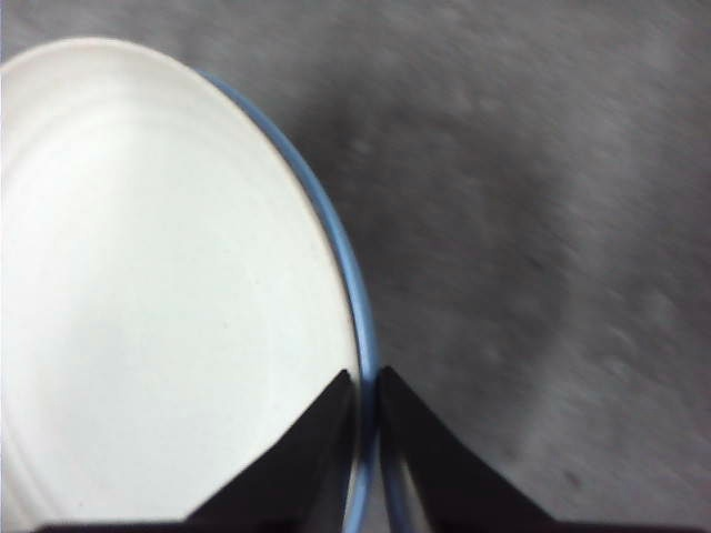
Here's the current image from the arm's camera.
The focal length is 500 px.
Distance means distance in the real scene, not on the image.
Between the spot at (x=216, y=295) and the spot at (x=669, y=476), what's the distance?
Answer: I'd say 17.6 centimetres.
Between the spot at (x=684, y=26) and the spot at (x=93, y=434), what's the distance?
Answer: I'd say 29.6 centimetres.
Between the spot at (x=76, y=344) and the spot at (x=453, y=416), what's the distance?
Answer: I'd say 15.4 centimetres.
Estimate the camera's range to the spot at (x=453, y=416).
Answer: It's 22.0 centimetres away.
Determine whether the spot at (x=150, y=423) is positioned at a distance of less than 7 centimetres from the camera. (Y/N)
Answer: N
